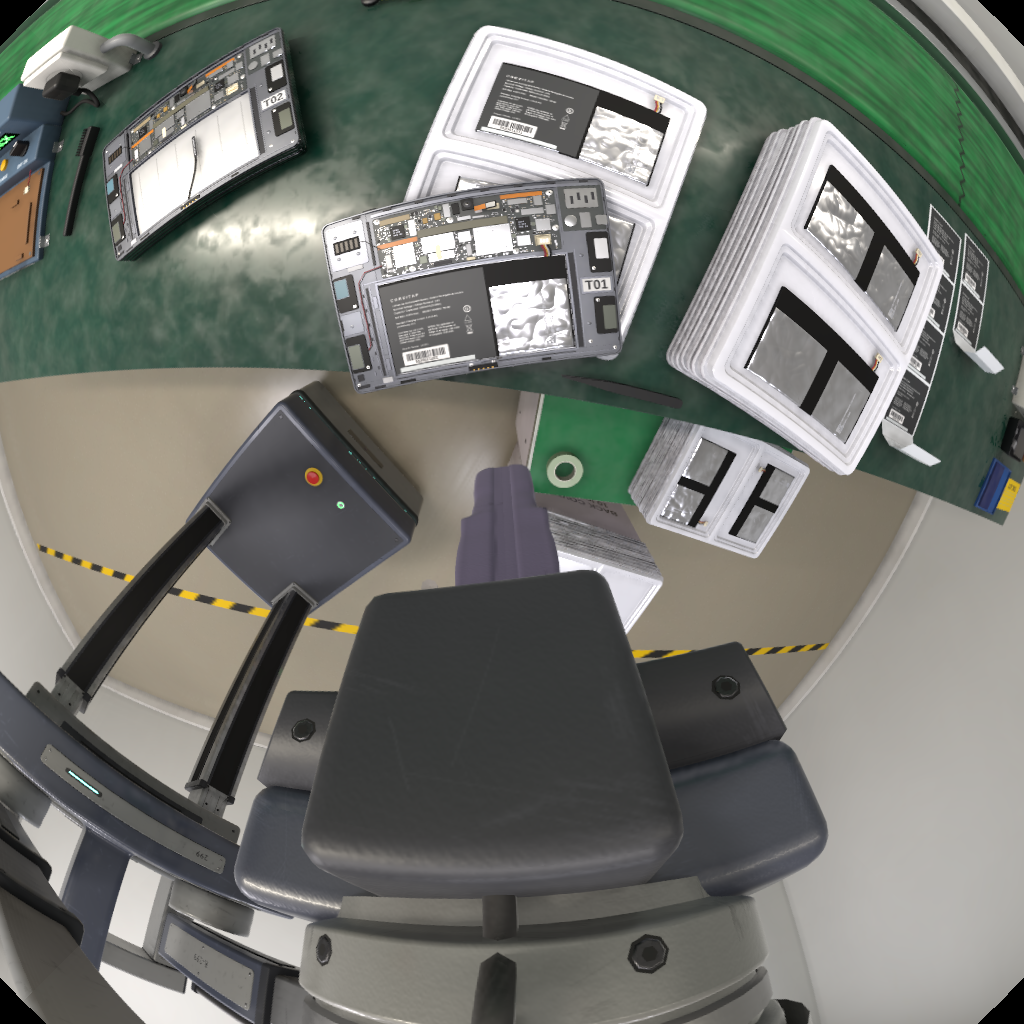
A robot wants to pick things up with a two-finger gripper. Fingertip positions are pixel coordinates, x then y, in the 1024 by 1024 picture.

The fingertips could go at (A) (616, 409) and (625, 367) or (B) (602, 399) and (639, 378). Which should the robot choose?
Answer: A

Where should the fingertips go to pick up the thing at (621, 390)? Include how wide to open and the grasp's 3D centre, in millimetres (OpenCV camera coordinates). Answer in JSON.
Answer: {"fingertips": [[615, 404], [624, 371]], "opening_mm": 34, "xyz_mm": [101, -116, 370]}

